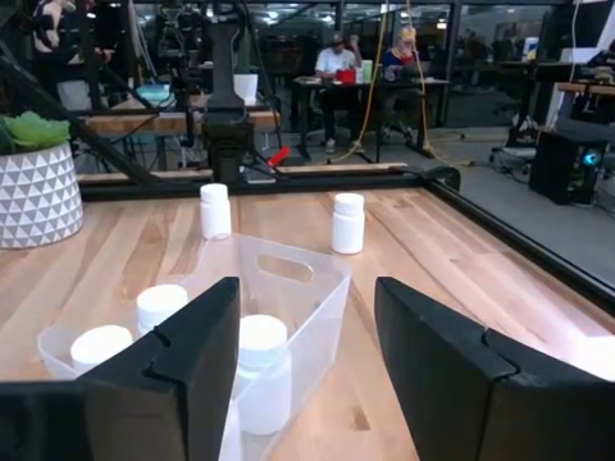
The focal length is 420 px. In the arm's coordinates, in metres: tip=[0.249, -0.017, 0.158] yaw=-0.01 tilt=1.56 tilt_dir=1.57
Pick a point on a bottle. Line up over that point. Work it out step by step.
Bottle: at (349, 204)
Spot straight below the gripper: below the image
Offset right in the image ≈ 0.069 m
Offset up in the image ≈ 0.391 m
Image right, in the arm's axes = (cos(yaw), sin(yaw)) = (cos(-0.01), sin(-0.01)) = (1.000, -0.010)
Image up, in the arm's axes = (-sin(yaw), cos(yaw)) = (0.010, 1.000)
Move = offset right × image right + offset up × image up = 0.069 × (1.000, -0.010) + 0.391 × (0.010, 1.000) = (0.073, 0.390) m
Target = tip + move = (0.249, -0.017) + (0.073, 0.390) = (0.322, 0.373) m
Length of the move = √(0.073² + 0.390²) = 0.397 m
Lined up before the move (within 0.02 m)? 0.397 ≥ 0.02, so no
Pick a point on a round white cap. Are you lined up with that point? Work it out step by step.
Round white cap: at (164, 299)
Spot straight below the gripper: below the image
Offset right in the image ≈ -0.097 m
Offset up in the image ≈ 0.163 m
Image right, in the arm's axes = (cos(yaw), sin(yaw)) = (cos(-0.01), sin(-0.01)) = (1.000, -0.010)
Image up, in the arm's axes = (-sin(yaw), cos(yaw)) = (0.010, 1.000)
Move = offset right × image right + offset up × image up = -0.097 × (1.000, -0.010) + 0.163 × (0.010, 1.000) = (-0.095, 0.164) m
Target = tip + move = (0.249, -0.017) + (-0.095, 0.164) = (0.154, 0.147) m
Length of the move = √((-0.095)² + 0.164²) = 0.190 m
Lined up (within 0.02 m)? 0.190 ≥ 0.02, so no
